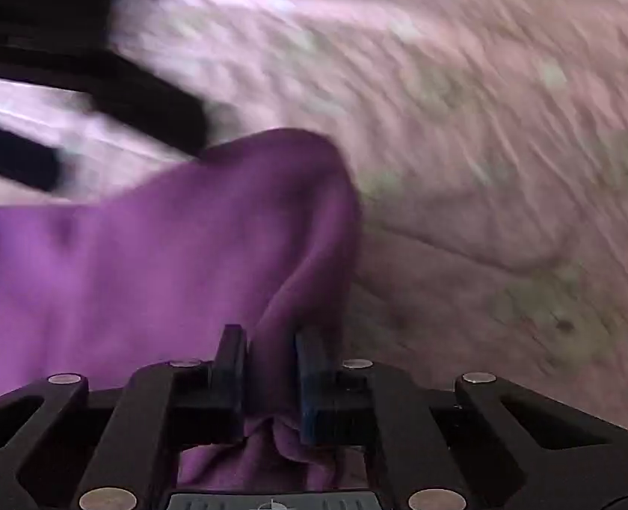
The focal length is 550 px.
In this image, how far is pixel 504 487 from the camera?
69mm

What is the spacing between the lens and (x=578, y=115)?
346 mm

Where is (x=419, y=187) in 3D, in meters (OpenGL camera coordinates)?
(0.059, 0.037, -0.311)

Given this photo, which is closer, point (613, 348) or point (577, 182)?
point (613, 348)

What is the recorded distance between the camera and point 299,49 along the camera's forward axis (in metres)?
0.425

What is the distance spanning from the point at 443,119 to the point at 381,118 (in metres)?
0.041

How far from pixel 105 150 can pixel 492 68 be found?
28.4 centimetres

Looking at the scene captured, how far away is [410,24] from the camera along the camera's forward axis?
0.441 metres

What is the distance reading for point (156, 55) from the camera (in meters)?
0.444

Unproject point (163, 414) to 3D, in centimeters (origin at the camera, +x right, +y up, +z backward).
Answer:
(-2.2, -2.3, -7.8)

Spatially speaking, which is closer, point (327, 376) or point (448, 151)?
point (327, 376)

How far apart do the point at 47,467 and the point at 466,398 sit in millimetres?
64

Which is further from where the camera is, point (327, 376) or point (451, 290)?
point (451, 290)

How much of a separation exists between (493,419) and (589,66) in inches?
15.74

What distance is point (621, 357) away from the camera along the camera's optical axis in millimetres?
228

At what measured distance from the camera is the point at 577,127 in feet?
1.107

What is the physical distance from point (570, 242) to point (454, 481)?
0.804 ft

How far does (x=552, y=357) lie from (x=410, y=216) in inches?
4.23

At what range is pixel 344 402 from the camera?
0.308 feet

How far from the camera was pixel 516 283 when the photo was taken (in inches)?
10.33

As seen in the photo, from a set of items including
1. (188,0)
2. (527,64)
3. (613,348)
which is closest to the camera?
(613,348)

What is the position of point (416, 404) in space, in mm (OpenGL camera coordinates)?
(16, -23, -84)

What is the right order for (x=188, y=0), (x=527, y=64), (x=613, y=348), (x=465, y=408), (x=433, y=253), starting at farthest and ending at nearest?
(x=188, y=0) → (x=527, y=64) → (x=433, y=253) → (x=613, y=348) → (x=465, y=408)
